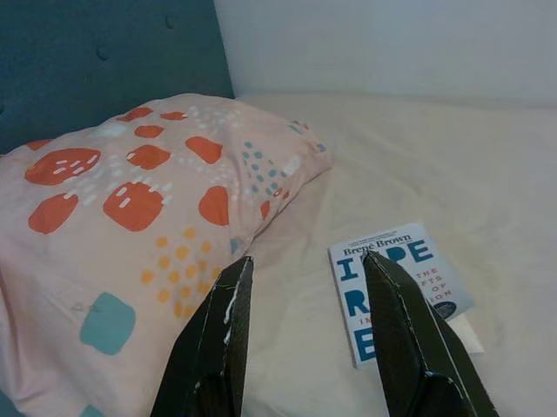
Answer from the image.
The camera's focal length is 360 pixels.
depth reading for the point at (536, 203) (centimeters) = 59
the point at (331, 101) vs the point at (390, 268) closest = point at (390, 268)
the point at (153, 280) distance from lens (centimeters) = 38
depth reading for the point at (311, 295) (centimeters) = 48
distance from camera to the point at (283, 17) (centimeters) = 90
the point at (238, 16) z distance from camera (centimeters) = 92
